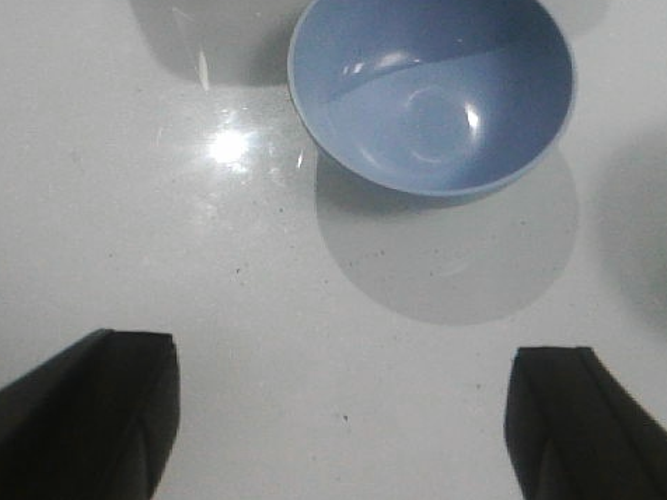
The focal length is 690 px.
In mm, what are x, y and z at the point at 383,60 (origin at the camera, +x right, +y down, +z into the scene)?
(27, -104, 373)

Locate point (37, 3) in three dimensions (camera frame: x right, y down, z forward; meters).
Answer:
(-0.171, -0.143, 0.401)

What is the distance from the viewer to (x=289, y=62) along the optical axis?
31.2 cm

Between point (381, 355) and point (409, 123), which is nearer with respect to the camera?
point (381, 355)

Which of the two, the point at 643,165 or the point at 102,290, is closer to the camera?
the point at 102,290

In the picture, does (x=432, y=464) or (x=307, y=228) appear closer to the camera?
(x=432, y=464)

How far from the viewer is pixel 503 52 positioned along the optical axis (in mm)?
358

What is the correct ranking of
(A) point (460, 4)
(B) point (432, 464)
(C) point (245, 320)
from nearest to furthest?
1. (B) point (432, 464)
2. (C) point (245, 320)
3. (A) point (460, 4)

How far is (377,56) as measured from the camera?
0.372m

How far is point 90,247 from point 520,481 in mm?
285

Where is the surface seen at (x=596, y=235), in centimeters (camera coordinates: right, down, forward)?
(13.4, -0.7, 34.8)

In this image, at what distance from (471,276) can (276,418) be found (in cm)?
11.6

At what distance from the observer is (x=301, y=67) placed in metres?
0.331

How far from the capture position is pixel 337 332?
329mm

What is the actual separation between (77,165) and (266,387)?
0.153m

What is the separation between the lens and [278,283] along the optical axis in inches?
13.28

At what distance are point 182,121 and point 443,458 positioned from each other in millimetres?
218

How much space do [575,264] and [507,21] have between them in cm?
12.9

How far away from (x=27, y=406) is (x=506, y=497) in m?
0.259

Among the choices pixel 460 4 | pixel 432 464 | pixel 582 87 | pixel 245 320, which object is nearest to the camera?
pixel 432 464

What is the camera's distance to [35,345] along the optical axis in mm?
326

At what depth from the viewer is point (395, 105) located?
14.67 inches

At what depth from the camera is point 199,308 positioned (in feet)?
1.092
